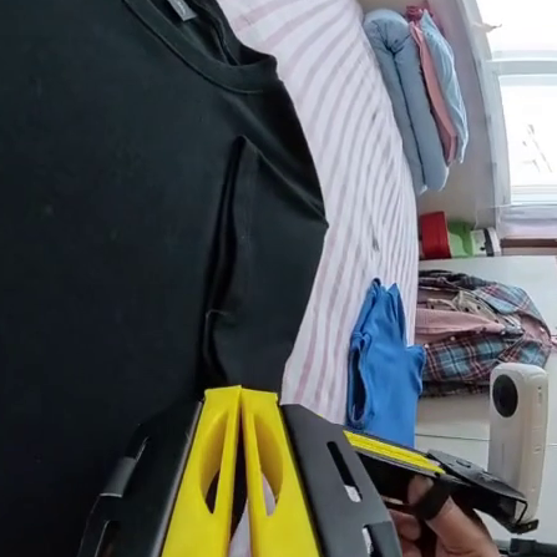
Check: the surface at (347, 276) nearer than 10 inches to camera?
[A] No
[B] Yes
A
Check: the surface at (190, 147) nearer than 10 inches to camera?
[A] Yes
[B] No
A
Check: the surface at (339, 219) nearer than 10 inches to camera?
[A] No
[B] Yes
A
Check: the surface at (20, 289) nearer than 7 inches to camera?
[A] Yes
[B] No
A
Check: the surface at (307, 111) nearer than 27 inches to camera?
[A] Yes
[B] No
A
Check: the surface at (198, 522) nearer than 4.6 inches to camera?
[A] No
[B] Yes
B
